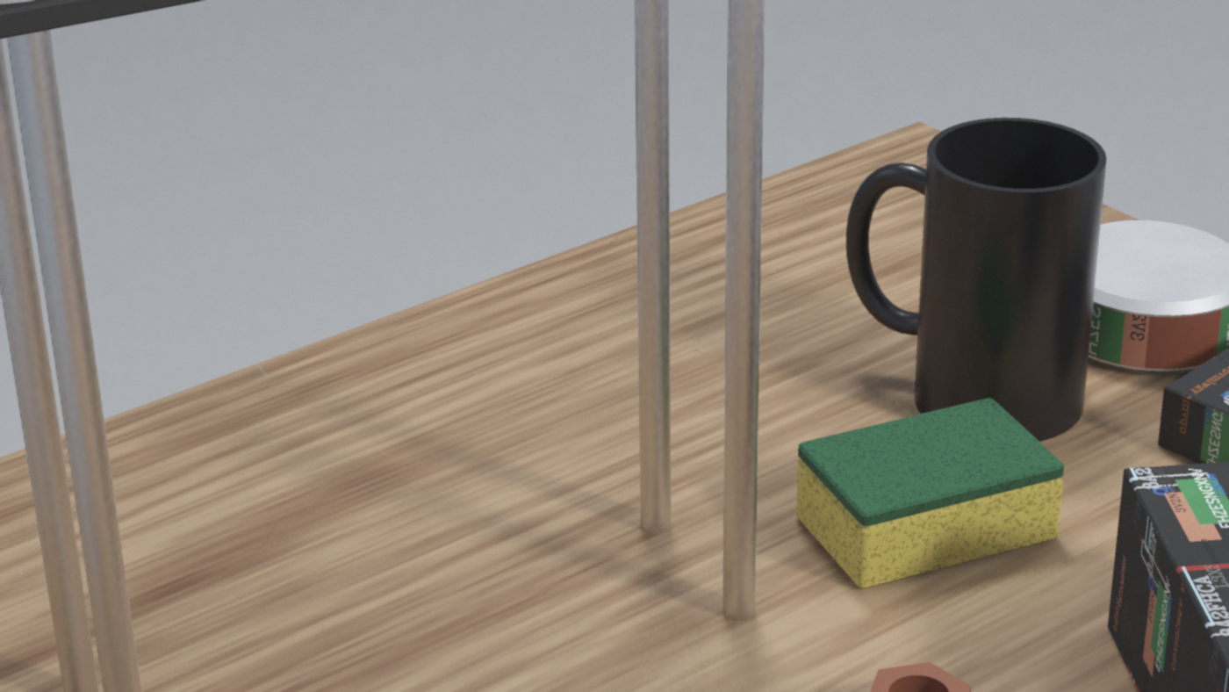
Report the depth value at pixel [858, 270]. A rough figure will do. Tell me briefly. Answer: Approximately 1020 mm.
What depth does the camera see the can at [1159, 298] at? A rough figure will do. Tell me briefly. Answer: Its depth is about 1022 mm.
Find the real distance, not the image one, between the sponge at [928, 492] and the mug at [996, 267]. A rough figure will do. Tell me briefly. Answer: 106 mm
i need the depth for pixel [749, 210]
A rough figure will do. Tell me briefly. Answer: It's roughly 805 mm from the lens.
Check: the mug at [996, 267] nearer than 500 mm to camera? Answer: no
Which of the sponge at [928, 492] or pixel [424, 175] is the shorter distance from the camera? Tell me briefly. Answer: The sponge at [928, 492] is the nearer one.
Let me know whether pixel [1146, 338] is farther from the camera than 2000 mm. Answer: no
